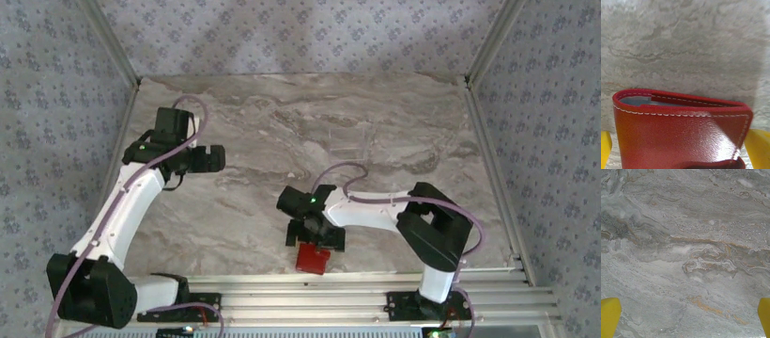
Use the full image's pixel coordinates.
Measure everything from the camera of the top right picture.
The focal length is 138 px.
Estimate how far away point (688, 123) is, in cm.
7.1
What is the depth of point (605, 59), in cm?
7.6
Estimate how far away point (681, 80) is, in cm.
7.9
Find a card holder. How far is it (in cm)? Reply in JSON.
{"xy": [680, 137], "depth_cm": 7.5}
